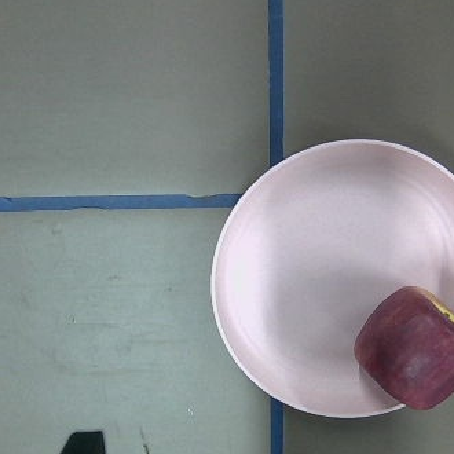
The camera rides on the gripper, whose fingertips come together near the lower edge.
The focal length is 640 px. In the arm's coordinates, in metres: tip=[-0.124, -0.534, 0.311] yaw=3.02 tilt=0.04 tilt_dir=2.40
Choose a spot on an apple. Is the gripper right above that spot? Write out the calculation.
Apple: at (416, 347)
Where the gripper would land: (264, 246)
Offset right in the picture ≈ 0.093 m
Offset up in the picture ≈ -0.055 m
Picture right, in the arm's axes = (cos(yaw), sin(yaw)) = (cos(3.02), sin(3.02)) = (-0.993, 0.121)
Picture up, in the arm's axes = (-sin(yaw), cos(yaw)) = (-0.121, -0.993)
Move = offset right × picture right + offset up × picture up = 0.093 × (-0.993, 0.121) + (-0.055) × (-0.121, -0.993) = (-0.086, 0.066) m
New position = tip + move = (-0.124, -0.534) + (-0.086, 0.066) = (-0.210, -0.468) m
Distance to move = √((-0.086)² + 0.066²) = 0.108 m
Lined up (within 0.02 m)? 0.108 ≥ 0.02, so no
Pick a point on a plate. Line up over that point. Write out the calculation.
Plate: at (348, 222)
Where the gripper would land: (264, 246)
Offset right in the picture ≈ 0.059 m
Offset up in the picture ≈ 0.016 m
Picture right, in the arm's axes = (cos(yaw), sin(yaw)) = (cos(3.02), sin(3.02)) = (-0.993, 0.121)
Picture up, in the arm's axes = (-sin(yaw), cos(yaw)) = (-0.121, -0.993)
Move = offset right × picture right + offset up × picture up = 0.059 × (-0.993, 0.121) + 0.016 × (-0.121, -0.993) = (-0.061, -0.009) m
New position = tip + move = (-0.124, -0.534) + (-0.061, -0.009) = (-0.185, -0.543) m
Distance to move = √((-0.061)² + (-0.009)²) = 0.062 m
Lined up already (within 0.02 m)? 0.062 ≥ 0.02, so no
